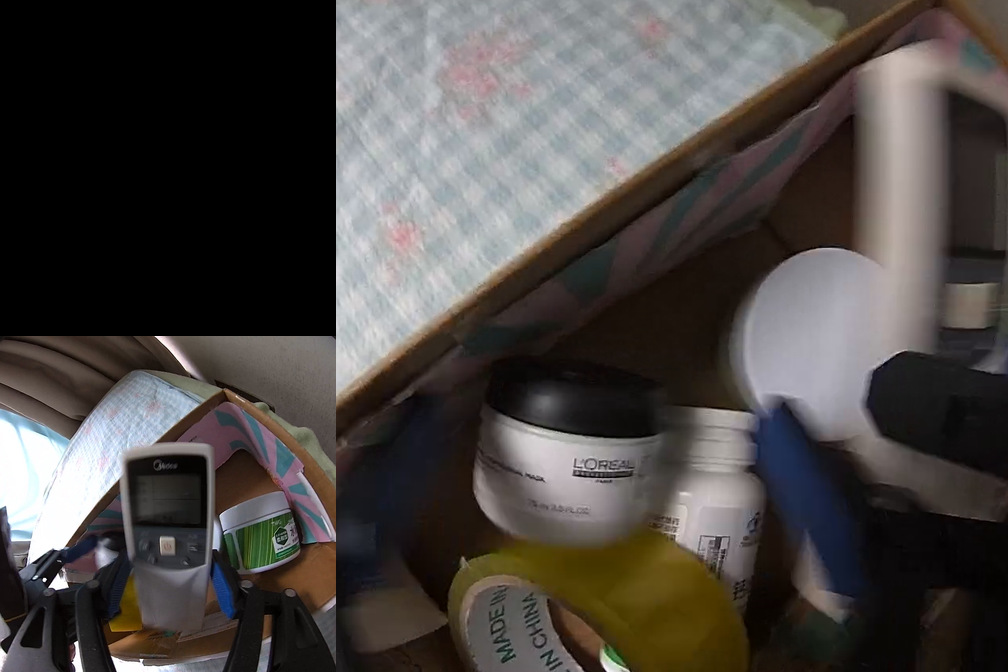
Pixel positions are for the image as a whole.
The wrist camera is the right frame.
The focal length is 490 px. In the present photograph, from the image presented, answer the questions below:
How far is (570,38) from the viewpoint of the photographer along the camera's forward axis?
0.210 meters

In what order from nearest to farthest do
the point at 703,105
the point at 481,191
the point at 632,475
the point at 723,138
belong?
1. the point at 723,138
2. the point at 632,475
3. the point at 481,191
4. the point at 703,105

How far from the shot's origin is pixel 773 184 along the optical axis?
0.164m

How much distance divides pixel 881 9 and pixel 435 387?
1.583 feet

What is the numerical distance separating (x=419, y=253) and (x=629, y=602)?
0.523 feet

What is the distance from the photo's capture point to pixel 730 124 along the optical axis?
0.349 ft

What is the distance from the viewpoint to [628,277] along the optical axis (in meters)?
0.152

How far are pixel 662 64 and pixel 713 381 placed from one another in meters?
0.155

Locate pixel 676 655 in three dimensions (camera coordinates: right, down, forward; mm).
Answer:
(4, 86, 111)

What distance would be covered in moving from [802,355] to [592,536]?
9.0cm

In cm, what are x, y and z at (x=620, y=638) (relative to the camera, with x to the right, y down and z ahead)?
(-1.0, 7.9, 10.8)

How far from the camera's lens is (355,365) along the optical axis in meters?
0.176

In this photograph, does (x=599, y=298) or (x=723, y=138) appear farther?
(x=599, y=298)

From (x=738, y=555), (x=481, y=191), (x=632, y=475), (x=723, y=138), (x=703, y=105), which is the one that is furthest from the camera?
(x=703, y=105)

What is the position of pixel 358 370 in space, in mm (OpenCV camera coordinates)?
(-131, 18, 176)

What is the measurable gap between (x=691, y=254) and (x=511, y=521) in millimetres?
115

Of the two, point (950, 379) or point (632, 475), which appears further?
point (632, 475)

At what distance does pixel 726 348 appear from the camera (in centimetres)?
19.8

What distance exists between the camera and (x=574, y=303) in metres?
0.137

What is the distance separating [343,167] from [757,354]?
7.92 inches

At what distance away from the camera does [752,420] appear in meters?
0.165

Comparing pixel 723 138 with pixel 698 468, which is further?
pixel 698 468

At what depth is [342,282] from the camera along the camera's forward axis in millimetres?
177
